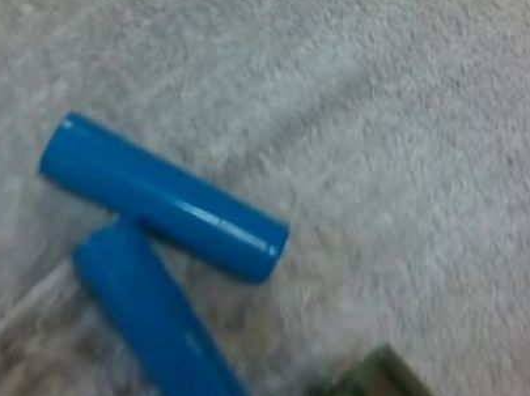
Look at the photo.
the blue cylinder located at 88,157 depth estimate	20.1 cm.
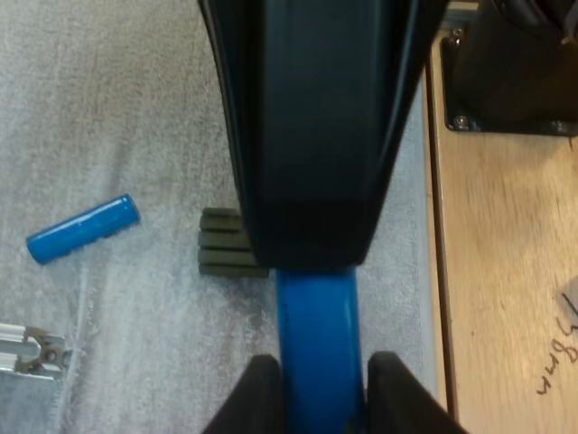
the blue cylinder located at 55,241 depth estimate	32.8 cm.
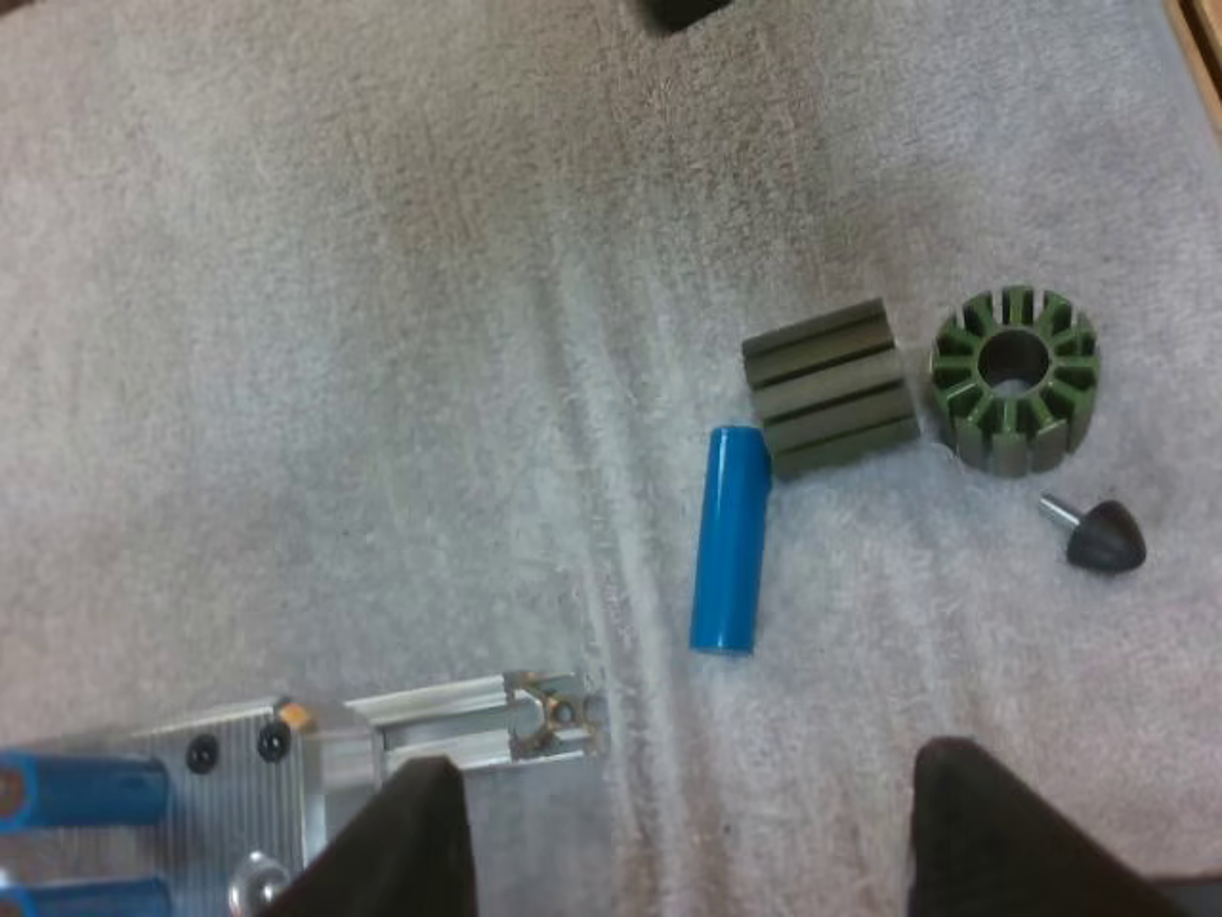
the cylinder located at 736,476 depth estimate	32.8 cm.
